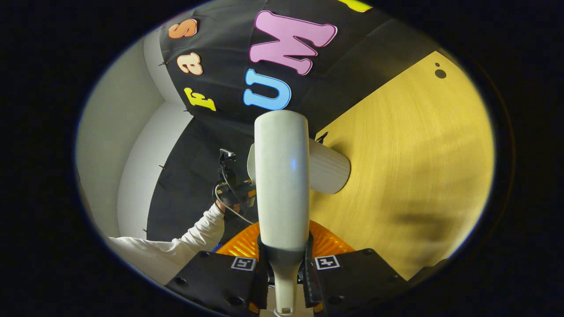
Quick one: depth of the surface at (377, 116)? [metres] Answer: 0.418 m
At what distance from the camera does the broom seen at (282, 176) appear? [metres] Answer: 0.090 m
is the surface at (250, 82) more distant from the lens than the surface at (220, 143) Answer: No
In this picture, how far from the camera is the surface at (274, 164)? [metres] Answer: 0.091 m
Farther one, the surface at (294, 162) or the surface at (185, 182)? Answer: The surface at (185, 182)
